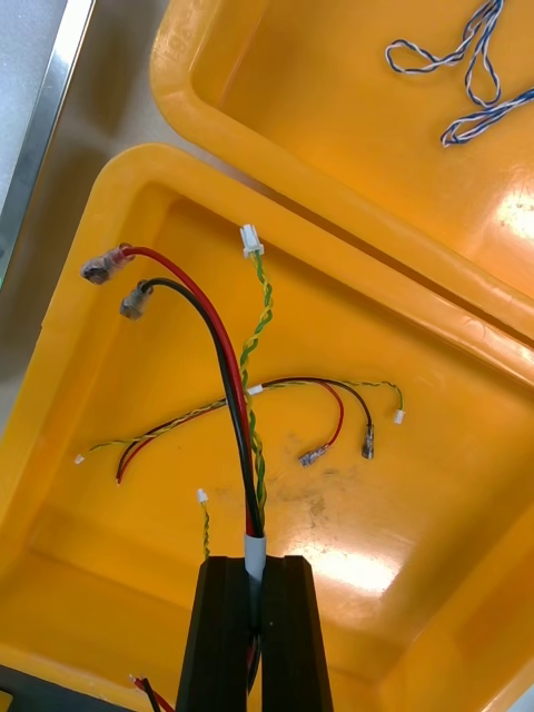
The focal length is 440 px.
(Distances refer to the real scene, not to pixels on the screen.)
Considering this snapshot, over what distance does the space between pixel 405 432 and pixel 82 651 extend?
9.68 inches

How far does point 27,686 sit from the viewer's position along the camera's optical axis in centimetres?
34.5

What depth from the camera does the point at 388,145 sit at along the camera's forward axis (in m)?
0.226

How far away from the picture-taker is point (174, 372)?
26.6 centimetres

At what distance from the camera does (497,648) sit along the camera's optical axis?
28.1cm

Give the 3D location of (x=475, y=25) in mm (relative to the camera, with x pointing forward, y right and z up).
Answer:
(206, 104, 157)

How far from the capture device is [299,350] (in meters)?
0.262

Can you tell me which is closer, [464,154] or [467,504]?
[464,154]

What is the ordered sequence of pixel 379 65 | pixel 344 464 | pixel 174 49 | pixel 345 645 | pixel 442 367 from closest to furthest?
pixel 174 49 < pixel 379 65 < pixel 442 367 < pixel 344 464 < pixel 345 645

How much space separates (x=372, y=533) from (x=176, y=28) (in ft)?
0.998

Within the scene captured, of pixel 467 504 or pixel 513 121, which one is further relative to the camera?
pixel 467 504

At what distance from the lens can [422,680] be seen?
12.57 inches

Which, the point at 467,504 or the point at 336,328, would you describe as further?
the point at 467,504

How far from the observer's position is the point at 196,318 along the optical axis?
10.05 inches

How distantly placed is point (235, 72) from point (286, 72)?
0.083 ft

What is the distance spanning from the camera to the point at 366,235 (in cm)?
18.0

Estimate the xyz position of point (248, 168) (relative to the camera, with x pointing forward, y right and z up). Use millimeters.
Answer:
(171, -3, 73)

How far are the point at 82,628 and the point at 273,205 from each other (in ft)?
0.945

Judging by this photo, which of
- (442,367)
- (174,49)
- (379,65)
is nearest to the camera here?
(174,49)

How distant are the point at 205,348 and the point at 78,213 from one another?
0.103m

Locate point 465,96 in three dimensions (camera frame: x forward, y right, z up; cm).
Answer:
(21.8, 10.4, 13.0)

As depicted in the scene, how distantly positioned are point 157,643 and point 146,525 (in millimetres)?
81

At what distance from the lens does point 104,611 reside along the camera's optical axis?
30.0 centimetres
